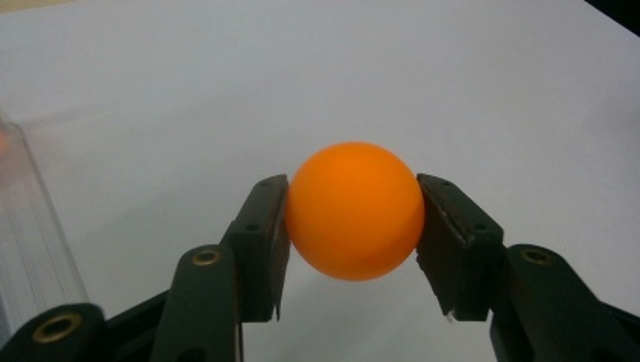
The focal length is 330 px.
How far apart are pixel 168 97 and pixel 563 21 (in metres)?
0.435

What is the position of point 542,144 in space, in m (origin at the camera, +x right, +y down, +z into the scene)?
(0.182, -0.031, 0.266)

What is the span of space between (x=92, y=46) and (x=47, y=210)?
125 millimetres

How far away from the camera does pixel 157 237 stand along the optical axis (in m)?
0.171

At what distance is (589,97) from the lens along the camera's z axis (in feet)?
1.021

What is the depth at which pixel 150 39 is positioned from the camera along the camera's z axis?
0.240m

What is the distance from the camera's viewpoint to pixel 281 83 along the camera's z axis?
24.4 cm

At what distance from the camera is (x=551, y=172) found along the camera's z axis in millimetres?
252

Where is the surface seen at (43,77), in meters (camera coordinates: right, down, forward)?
(-0.175, -0.065, 0.205)

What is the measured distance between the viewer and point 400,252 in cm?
7.8

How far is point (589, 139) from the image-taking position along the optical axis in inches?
11.04

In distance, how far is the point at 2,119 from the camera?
18.6 centimetres

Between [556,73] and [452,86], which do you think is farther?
[556,73]

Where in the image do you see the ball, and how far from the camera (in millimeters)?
(355, 211), 69 millimeters

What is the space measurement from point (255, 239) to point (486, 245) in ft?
0.159

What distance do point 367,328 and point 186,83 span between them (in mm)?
194

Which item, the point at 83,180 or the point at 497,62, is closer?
the point at 83,180

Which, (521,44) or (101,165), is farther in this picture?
(521,44)
